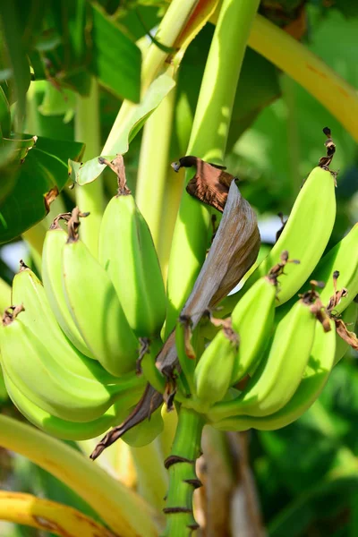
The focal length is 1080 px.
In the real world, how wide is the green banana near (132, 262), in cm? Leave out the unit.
3.8
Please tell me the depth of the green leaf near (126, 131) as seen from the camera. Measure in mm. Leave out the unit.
846
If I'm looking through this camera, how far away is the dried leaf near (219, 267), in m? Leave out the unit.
0.772
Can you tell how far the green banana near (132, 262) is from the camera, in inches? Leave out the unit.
31.3
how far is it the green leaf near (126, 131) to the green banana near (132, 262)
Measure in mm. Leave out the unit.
115
